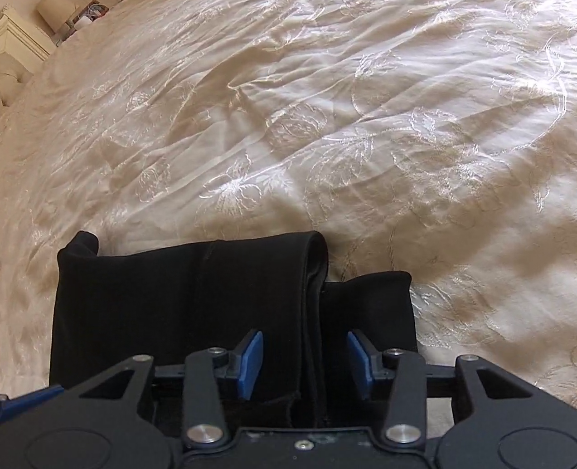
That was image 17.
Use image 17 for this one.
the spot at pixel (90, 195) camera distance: 372 millimetres
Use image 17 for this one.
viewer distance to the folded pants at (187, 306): 184 millimetres
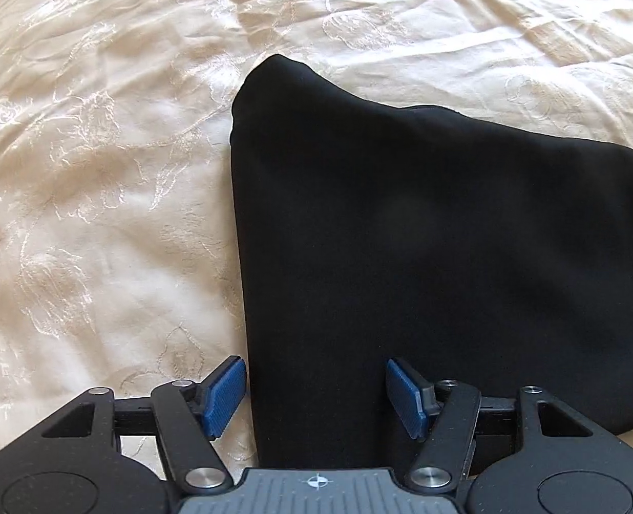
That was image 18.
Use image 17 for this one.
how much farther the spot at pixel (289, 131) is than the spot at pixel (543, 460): 224 millimetres
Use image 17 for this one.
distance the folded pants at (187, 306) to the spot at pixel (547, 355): 195 millimetres
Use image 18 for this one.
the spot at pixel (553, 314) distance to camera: 148 millimetres
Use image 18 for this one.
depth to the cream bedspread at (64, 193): 184 millimetres
